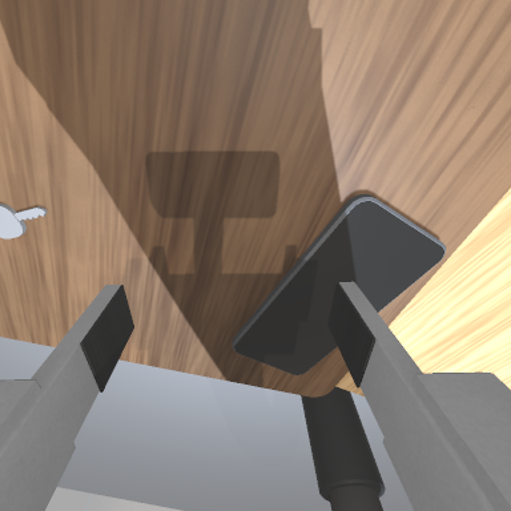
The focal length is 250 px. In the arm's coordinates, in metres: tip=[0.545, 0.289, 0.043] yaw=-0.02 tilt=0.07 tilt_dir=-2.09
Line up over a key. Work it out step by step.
Key: at (8, 220)
Going straight down, the gripper lands at: (236, 218)
Offset right in the image ≈ -0.144 m
Offset up in the image ≈ 0.000 m
Image right, in the arm's axes = (cos(yaw), sin(yaw)) = (cos(-0.02), sin(-0.02)) = (1.000, -0.020)
Image up, in the arm's axes = (-sin(yaw), cos(yaw)) = (0.020, 1.000)
Move = offset right × image right + offset up × image up = -0.144 × (1.000, -0.020) + 0.000 × (0.020, 1.000) = (-0.144, 0.003) m
Goal = tip + move = (0.545, 0.289) + (-0.144, 0.003) = (0.401, 0.292) m
Distance to move = √((-0.144)² + 0.003²) = 0.144 m
Lined up already (within 0.02 m)? 0.144 ≥ 0.02, so no
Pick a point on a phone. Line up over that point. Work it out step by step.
Phone: at (334, 256)
Going straight down, the gripper lands at: (236, 218)
Offset right in the image ≈ 0.062 m
Offset up in the image ≈ -0.022 m
Image right, in the arm's axes = (cos(yaw), sin(yaw)) = (cos(-0.02), sin(-0.02)) = (1.000, -0.020)
Image up, in the arm's axes = (-sin(yaw), cos(yaw)) = (0.020, 1.000)
Move = offset right × image right + offset up × image up = 0.062 × (1.000, -0.020) + (-0.022) × (0.020, 1.000) = (0.062, -0.023) m
Goal = tip + move = (0.545, 0.289) + (0.062, -0.023) = (0.607, 0.266) m
Distance to move = √(0.062² + (-0.023)²) = 0.066 m
Lined up already (within 0.02 m)? 0.066 ≥ 0.02, so no
